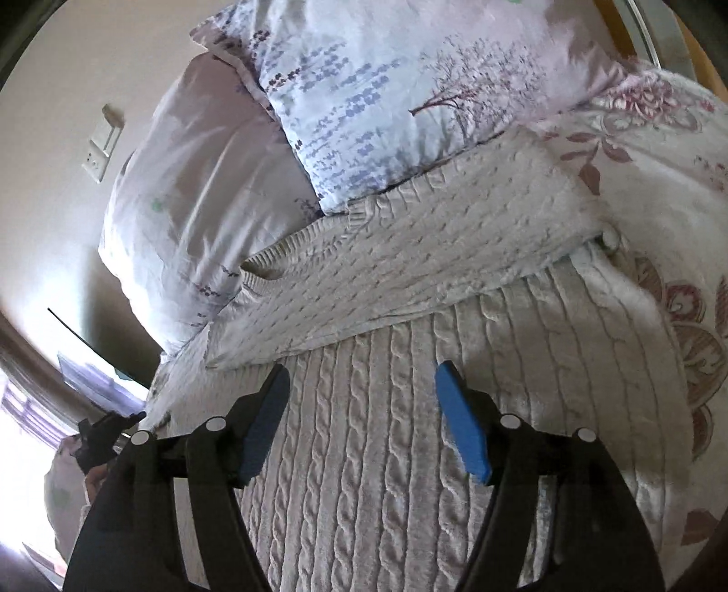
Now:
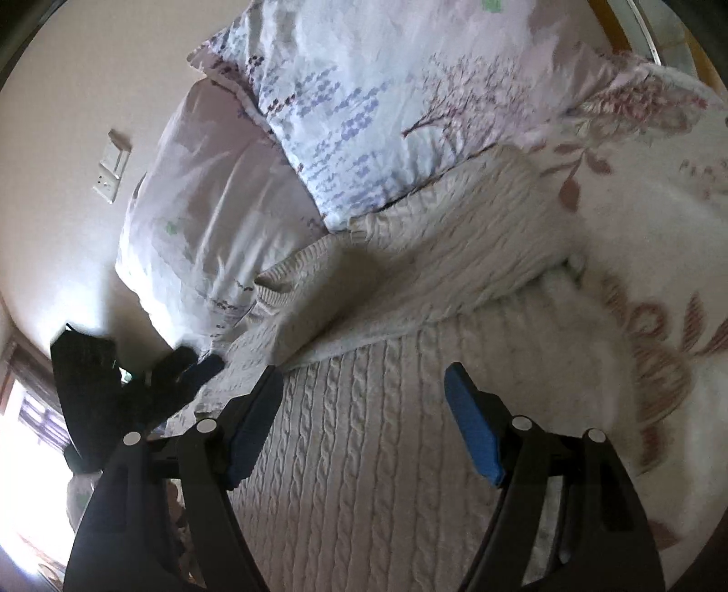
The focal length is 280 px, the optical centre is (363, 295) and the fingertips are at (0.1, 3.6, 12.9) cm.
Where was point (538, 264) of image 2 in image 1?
[569, 241]
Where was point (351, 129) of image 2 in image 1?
[357, 105]
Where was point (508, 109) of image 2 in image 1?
[522, 95]
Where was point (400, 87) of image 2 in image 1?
[412, 65]
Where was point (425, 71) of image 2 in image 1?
[439, 51]
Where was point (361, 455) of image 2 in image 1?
[364, 459]
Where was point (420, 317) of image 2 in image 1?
[434, 299]
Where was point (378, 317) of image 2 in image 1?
[382, 299]
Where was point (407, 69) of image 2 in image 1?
[421, 48]
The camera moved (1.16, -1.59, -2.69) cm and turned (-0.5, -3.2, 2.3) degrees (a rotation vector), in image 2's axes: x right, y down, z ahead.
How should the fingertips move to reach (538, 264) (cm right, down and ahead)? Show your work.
Same point in image 1: (569, 241)
Lens distortion: too large to triangulate
Depth ≈ 13.4 cm
Right of the camera ≈ 9.8 cm
Down from the camera ≈ -1.7 cm
From the fingertips = (right, down, depth) - fingertips = (9.8, -1.7, 13.4) - (0.1, 3.6, 12.9) = (9.7, -5.3, 0.5) cm
Between the fingers? no
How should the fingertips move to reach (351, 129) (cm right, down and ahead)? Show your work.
Same point in image 1: (357, 105)
Lens distortion: too large to triangulate
Depth ≈ 25.3 cm
Right of the camera ≈ -1.2 cm
Down from the camera ≈ -17.2 cm
From the fingertips = (right, down, depth) - fingertips = (-1.2, -17.2, 25.3) - (0.1, 3.6, 12.9) = (-1.3, -20.8, 12.4) cm
Between the fingers? no
